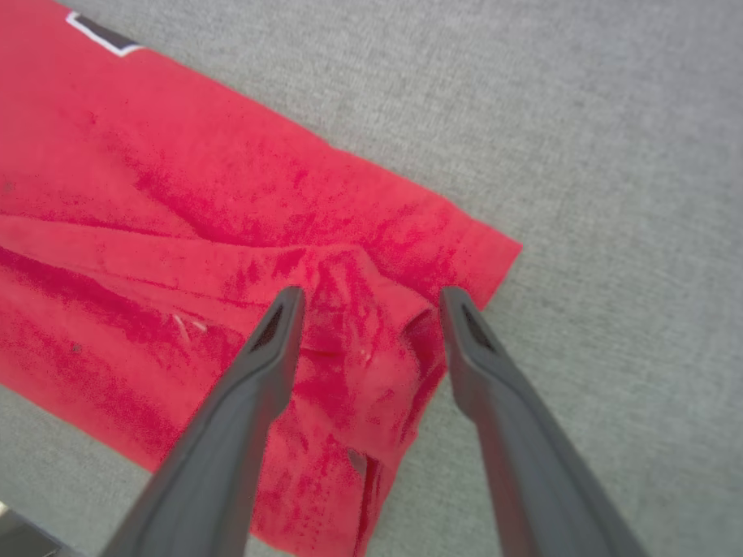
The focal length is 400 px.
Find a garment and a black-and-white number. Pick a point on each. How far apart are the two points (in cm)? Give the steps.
Garment: pixel (50, 190), depth ≈ 14.4 cm
Black-and-white number: pixel (98, 32), depth ≈ 14.8 cm
Offset across the image ≈ 6.3 cm
Depth offset = 14.8 − 14.4 = 0.4 cm
Distance = √(offset across the image² + depth offset²) = √(6.3² + 0.4²) = 6.3 cm
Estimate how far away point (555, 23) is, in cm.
14.3
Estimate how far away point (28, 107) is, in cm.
14.8
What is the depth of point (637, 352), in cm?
12.8
